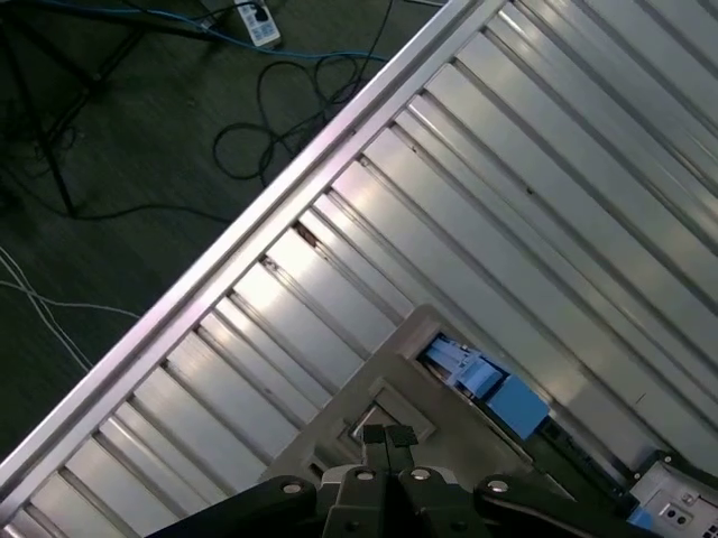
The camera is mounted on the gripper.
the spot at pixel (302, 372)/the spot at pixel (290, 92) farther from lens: the spot at pixel (290, 92)
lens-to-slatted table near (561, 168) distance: 39.0 centimetres
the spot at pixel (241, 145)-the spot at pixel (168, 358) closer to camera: the spot at pixel (168, 358)
